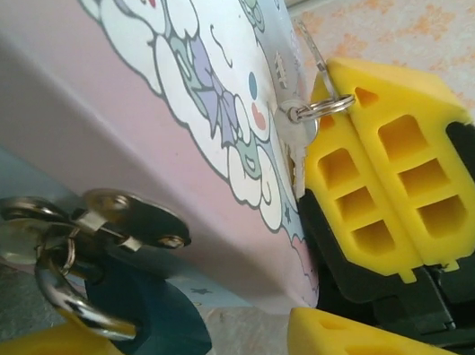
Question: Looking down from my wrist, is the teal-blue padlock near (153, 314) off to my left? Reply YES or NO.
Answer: YES

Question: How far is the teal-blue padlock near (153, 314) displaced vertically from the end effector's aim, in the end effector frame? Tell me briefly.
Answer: Around 2.2 centimeters up, I think.

